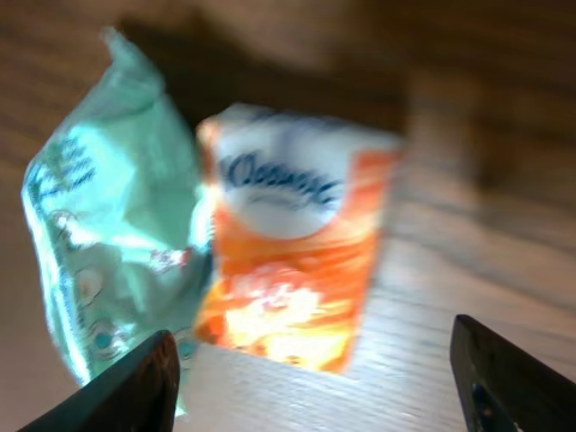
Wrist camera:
### Tracing a straight line with your finger from the orange packet seen at 299,168 toward the green packet seen at 115,204, do you move left or right?
left

### Suppose the green packet seen at 115,204 stays put and the orange packet seen at 299,168 is blown toward it. Would the orange packet seen at 299,168 drift to the right in the photo?
no

